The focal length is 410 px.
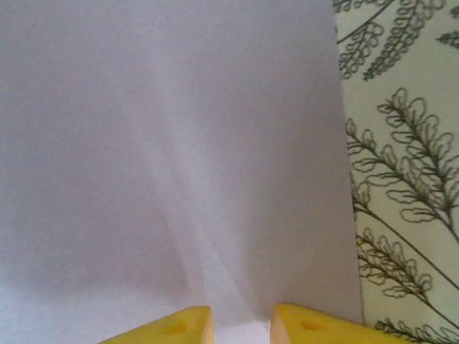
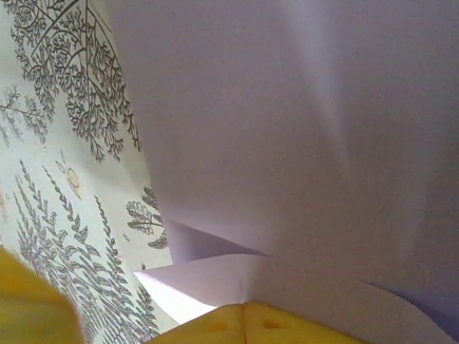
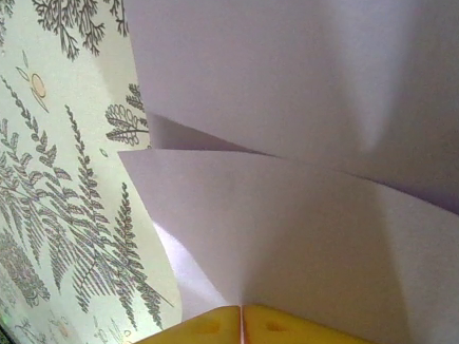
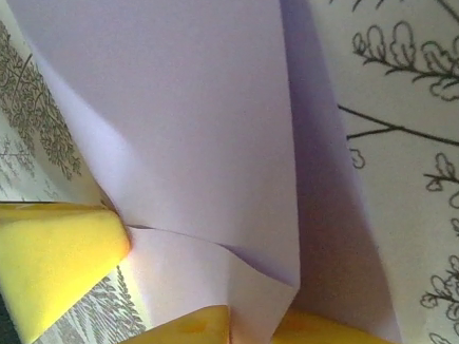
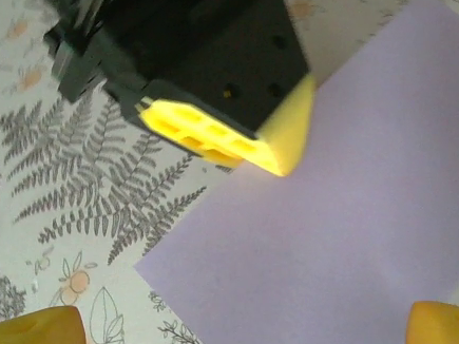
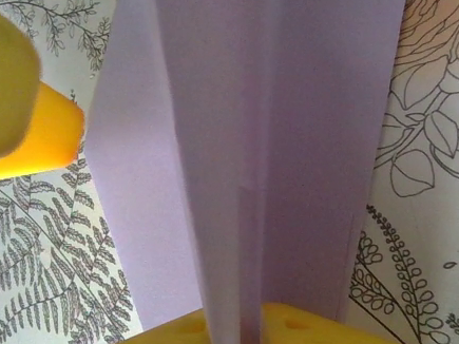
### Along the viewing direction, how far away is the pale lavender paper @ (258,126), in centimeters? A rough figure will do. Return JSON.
{"answer_cm": 10}

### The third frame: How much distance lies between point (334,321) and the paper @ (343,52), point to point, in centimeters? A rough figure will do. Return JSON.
{"answer_cm": 5}

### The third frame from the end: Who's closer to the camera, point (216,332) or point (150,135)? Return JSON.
{"answer": "point (216,332)"}

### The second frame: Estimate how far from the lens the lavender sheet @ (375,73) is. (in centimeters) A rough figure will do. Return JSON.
{"answer_cm": 5}

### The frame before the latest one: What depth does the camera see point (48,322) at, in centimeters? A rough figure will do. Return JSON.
{"answer_cm": 8}

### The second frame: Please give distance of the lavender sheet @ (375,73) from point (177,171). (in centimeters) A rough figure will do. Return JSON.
{"answer_cm": 5}

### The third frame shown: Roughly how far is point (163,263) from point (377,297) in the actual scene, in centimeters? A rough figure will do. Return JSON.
{"answer_cm": 6}

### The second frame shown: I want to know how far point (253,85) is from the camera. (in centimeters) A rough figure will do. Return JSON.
{"answer_cm": 7}

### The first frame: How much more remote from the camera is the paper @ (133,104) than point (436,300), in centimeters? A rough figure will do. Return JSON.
{"answer_cm": 3}

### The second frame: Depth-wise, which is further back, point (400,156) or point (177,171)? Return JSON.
{"answer": "point (177,171)"}

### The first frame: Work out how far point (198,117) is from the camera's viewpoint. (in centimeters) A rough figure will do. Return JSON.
{"answer_cm": 9}

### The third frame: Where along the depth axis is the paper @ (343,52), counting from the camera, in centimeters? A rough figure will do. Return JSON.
{"answer_cm": 5}

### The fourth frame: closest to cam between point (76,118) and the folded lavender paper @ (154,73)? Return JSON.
{"answer": "folded lavender paper @ (154,73)"}

